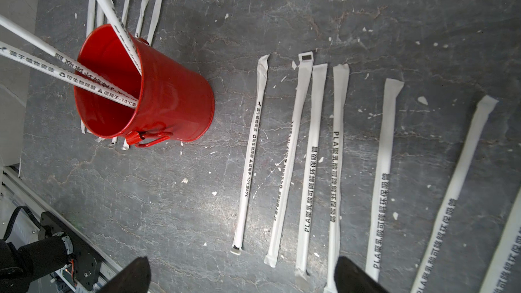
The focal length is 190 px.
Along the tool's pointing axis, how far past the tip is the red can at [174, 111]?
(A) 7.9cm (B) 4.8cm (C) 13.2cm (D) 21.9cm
(C) 13.2cm

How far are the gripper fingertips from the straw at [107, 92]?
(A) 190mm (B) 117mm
(A) 190mm

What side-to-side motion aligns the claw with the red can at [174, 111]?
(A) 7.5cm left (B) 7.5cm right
(A) 7.5cm left

